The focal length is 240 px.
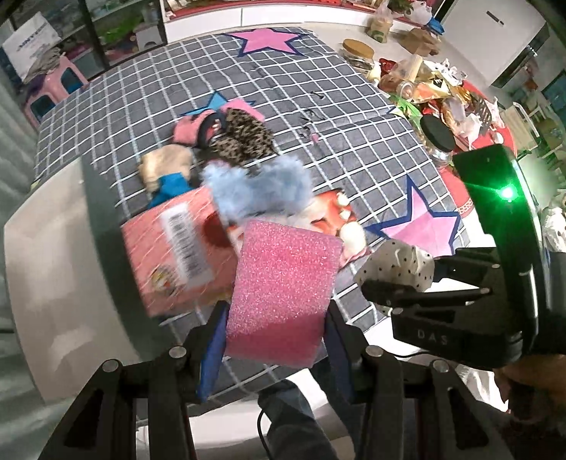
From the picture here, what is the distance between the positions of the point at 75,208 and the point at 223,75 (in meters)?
0.379

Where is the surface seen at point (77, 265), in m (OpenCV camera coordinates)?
(-0.310, 0.046, 0.253)

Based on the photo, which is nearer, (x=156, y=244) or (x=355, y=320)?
(x=156, y=244)

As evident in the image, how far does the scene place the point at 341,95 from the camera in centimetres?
43.2

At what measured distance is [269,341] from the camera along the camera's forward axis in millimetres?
94

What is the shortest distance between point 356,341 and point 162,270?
13.0cm

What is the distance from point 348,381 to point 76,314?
37.6 cm

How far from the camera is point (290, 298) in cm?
9.7

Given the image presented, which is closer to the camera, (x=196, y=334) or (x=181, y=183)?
(x=196, y=334)

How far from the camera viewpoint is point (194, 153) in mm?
341

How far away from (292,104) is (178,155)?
9.30 inches

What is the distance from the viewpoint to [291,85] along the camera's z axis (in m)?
0.418

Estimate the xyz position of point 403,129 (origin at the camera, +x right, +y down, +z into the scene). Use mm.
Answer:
(258, -220, 428)

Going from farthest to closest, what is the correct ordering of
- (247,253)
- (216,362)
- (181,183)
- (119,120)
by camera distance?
(119,120), (181,183), (247,253), (216,362)

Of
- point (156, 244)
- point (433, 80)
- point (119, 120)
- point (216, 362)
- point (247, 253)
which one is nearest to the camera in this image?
point (216, 362)

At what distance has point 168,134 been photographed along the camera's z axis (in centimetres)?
34.5

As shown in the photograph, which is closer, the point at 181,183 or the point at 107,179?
the point at 181,183

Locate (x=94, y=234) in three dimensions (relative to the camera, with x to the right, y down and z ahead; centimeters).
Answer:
(-19.8, 0.1, 19.0)

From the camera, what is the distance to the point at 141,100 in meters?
0.363

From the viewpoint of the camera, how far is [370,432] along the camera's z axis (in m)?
0.038

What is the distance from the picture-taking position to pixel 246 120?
0.320m

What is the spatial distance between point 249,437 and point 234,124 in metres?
0.988

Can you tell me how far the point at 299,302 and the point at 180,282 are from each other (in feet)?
0.295
